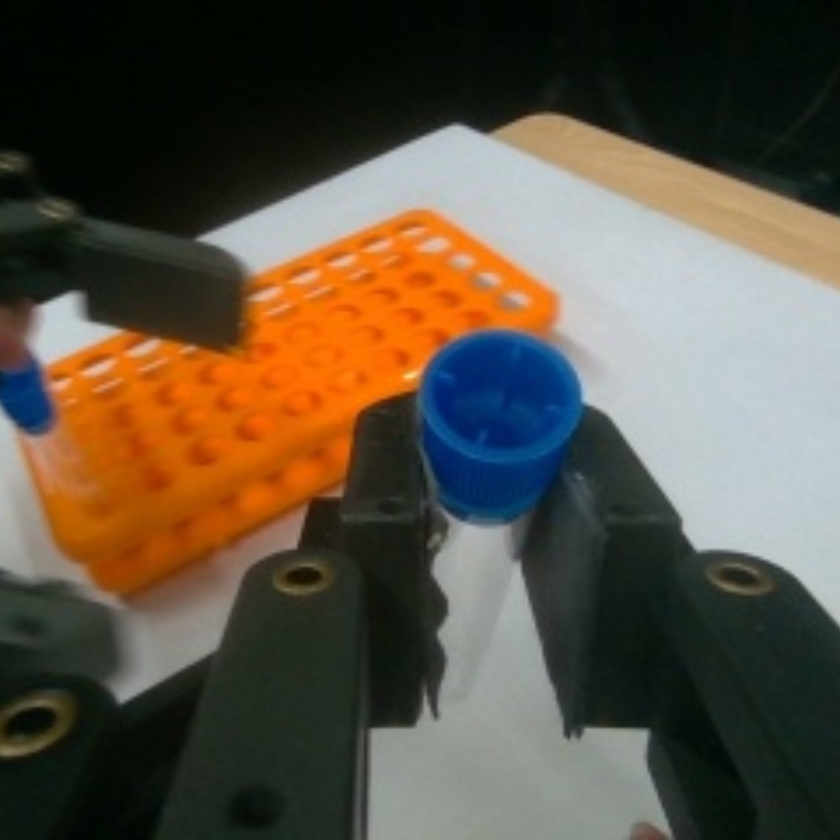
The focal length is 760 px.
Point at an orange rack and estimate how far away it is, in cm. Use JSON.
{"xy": [204, 432], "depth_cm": 32.0}
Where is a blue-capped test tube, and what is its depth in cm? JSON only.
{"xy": [498, 393], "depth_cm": 7.4}
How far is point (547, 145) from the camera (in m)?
0.613
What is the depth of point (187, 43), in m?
1.027
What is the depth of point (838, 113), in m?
1.387
